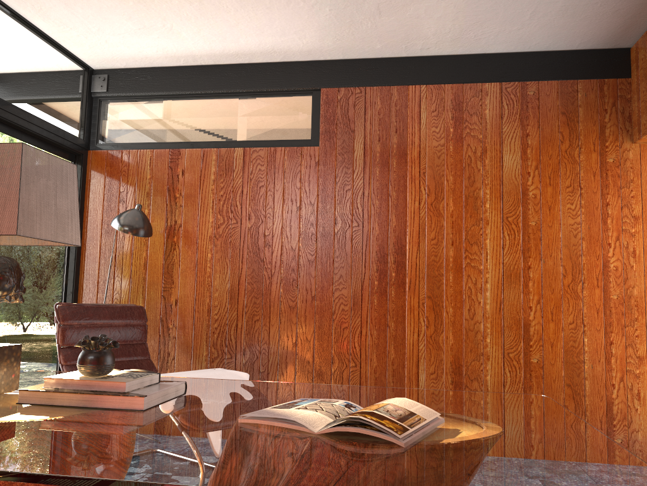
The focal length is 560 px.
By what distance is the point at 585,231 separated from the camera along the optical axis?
3.48m

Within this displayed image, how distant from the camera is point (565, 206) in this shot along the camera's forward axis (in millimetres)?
3511

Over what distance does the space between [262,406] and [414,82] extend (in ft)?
9.08

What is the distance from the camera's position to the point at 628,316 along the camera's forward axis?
133 inches

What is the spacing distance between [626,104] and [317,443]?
329cm

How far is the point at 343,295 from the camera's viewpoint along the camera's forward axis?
366cm

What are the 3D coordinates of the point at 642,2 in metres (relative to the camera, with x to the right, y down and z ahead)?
(1.73, -1.30, 3.04)

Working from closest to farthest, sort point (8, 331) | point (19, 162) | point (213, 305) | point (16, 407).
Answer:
point (16, 407)
point (19, 162)
point (8, 331)
point (213, 305)

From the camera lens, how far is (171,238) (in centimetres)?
388

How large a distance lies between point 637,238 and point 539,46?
4.43 feet

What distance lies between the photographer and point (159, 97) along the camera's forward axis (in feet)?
13.2

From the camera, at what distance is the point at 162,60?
3.93 meters

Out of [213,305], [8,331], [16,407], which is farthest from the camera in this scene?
[213,305]

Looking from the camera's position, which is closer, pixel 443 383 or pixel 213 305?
pixel 443 383

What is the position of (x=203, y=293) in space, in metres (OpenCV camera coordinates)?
(-0.82, 0.34, 3.81)

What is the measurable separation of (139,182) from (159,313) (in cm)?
93

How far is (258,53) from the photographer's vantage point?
3.78m

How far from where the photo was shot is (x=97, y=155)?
159 inches

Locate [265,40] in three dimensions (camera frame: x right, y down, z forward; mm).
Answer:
(-371, -1294, 3592)

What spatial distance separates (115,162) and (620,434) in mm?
3730

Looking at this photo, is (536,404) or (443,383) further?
(443,383)

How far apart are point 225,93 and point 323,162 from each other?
877mm

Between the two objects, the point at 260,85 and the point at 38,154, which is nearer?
the point at 38,154
